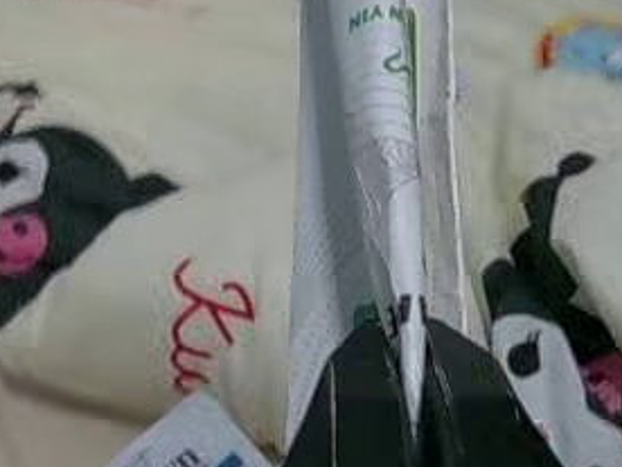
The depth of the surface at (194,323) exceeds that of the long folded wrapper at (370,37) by 36.2 centimetres.
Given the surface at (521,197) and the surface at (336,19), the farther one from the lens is the surface at (521,197).
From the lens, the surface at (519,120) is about 54.5 centimetres away.
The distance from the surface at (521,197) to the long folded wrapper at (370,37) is 40.0 centimetres.
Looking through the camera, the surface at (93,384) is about 52.6 centimetres away.
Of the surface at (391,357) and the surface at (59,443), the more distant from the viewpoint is the surface at (59,443).
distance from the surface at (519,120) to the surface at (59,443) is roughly 32.8 centimetres
